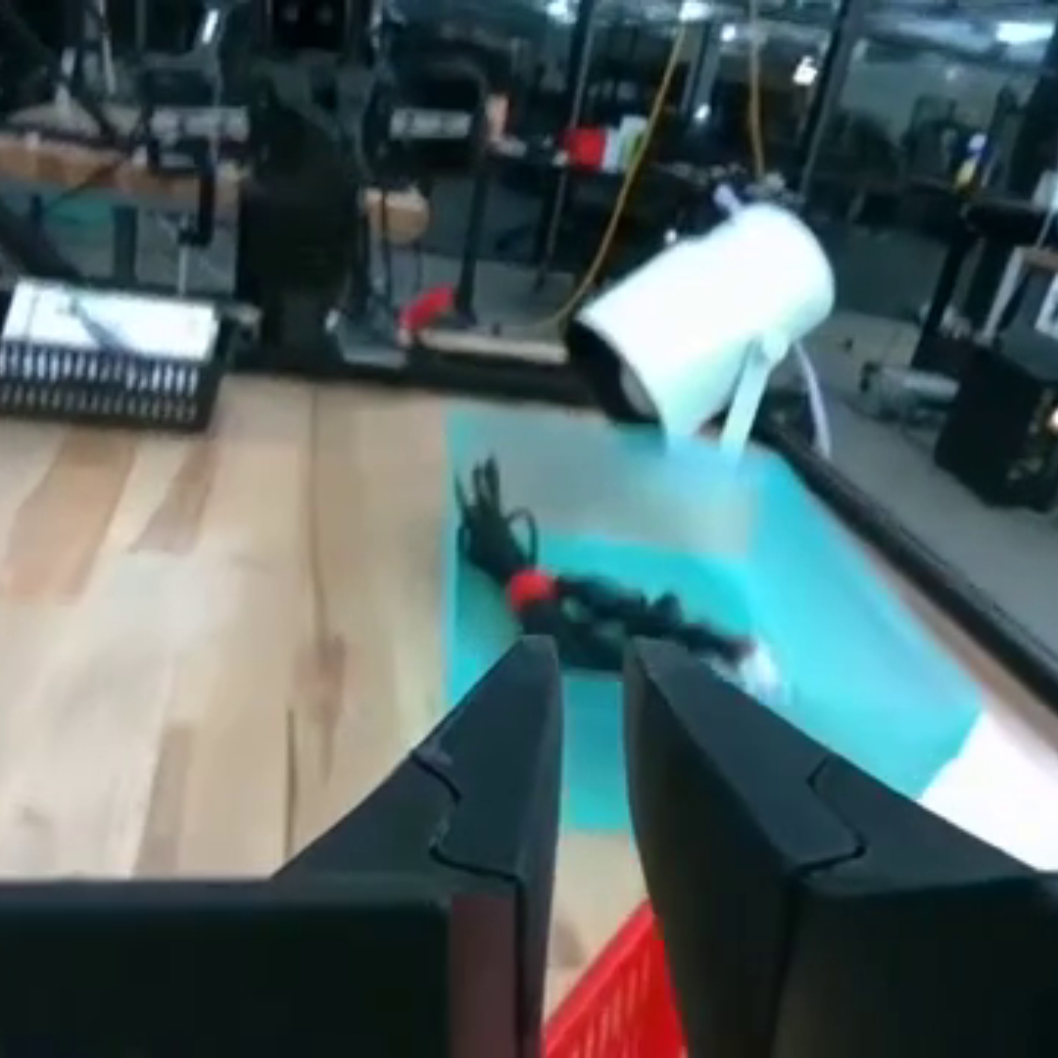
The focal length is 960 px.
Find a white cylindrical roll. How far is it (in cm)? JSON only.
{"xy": [736, 292], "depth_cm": 58.9}
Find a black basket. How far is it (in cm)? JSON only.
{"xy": [95, 386], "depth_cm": 55.4}
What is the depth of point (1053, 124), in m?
3.727
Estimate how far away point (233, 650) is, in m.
0.392
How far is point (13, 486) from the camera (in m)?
0.485
